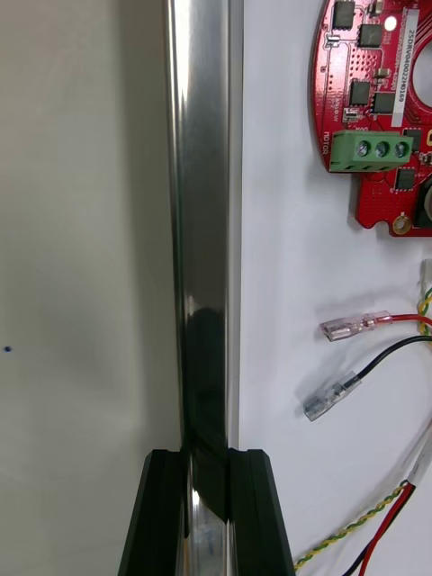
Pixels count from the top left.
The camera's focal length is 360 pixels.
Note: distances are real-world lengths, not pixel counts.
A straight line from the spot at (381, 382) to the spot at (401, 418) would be 25 millimetres long.
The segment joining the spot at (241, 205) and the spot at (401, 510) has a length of 171 millimetres.
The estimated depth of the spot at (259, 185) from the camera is 103 millimetres.
